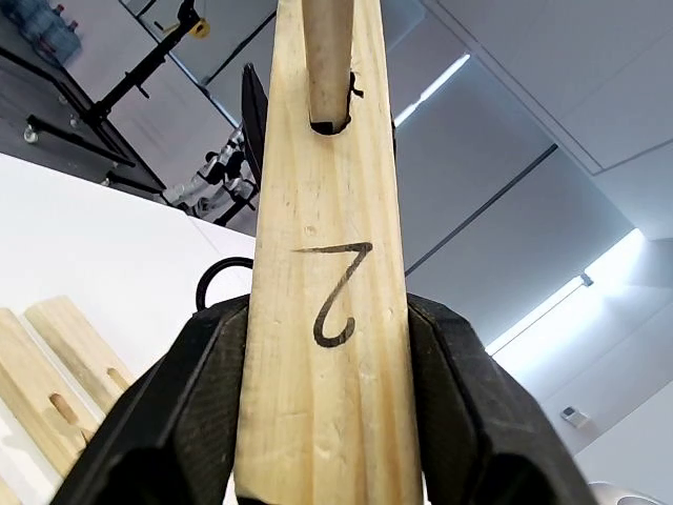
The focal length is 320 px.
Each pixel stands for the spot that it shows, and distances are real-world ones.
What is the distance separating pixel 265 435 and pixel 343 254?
1.88 inches

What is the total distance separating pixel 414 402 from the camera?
0.248 feet

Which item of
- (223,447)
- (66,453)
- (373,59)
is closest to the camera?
(223,447)

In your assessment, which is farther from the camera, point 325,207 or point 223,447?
point 325,207

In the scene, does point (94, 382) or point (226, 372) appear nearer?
point (226, 372)

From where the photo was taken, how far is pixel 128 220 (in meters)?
0.59

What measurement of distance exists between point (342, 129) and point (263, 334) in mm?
67

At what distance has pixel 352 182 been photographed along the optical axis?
95 mm

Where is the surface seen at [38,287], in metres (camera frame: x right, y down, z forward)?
(-0.317, 0.013, 0.339)

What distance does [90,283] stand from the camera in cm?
40.6

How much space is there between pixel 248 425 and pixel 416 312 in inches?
1.87

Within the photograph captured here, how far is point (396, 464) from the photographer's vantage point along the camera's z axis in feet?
0.22

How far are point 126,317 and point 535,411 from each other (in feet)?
1.55

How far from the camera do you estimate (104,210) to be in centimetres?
54.7

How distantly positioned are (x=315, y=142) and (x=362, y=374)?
0.07 meters

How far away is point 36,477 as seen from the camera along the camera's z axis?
0.738ft

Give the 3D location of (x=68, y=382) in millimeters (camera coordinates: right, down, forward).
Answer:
(-243, 97, 289)

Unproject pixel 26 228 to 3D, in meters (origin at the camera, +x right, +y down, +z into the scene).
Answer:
(-0.372, -0.056, 0.381)

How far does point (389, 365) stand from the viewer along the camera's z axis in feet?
0.25

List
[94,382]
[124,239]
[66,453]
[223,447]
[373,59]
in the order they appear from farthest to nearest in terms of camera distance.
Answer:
[124,239], [94,382], [66,453], [373,59], [223,447]

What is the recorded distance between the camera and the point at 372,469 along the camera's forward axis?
6.8 cm

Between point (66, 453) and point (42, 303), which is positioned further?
point (42, 303)

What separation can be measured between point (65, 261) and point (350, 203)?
0.46 meters
